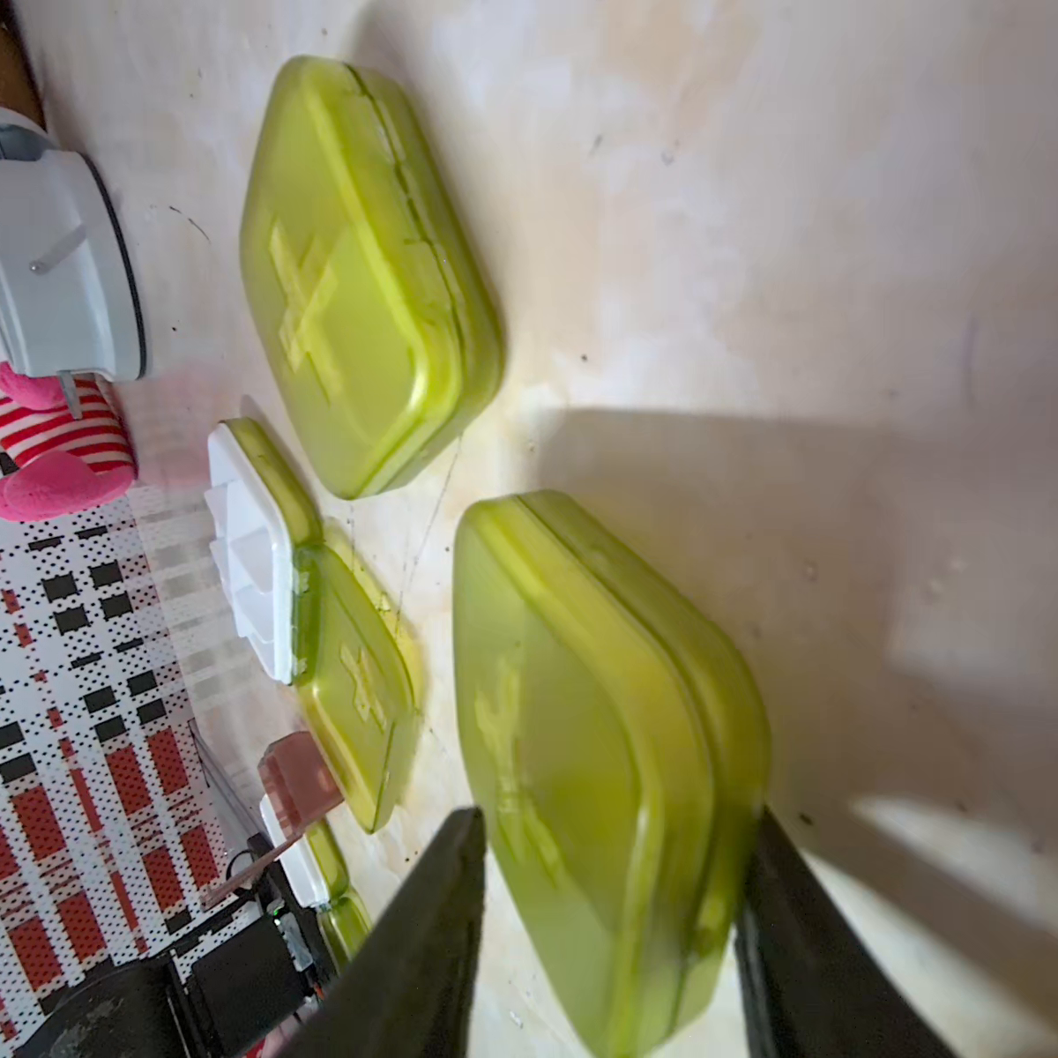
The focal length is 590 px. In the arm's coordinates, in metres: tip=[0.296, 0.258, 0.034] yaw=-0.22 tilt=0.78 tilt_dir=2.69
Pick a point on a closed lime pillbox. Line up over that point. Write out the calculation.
Closed lime pillbox: pixel (589, 714)
Where the gripper would land: (602, 858)
Gap right in the image ≈ 0.002 m
Gap up in the image ≈ 0.028 m
Image right, in the arm's axes = (cos(yaw), sin(yaw)) = (cos(-0.22), sin(-0.22)) = (0.976, -0.218)
Image up, in the arm's axes = (-sin(yaw), cos(yaw)) = (0.218, 0.976)
Move = gap right * image right + gap up * image up = 0.002 * (0.976, -0.218) + 0.028 * (0.218, 0.976) = (0.008, 0.027) m
Goal = tip + move = (0.296, 0.258) + (0.008, 0.027) = (0.304, 0.285) m
Length of the move = sqrt(0.008^2 + 0.027^2) = 0.028 m
Lined up before the move (within 0.02 m)? 0.028 >= 0.02, so no
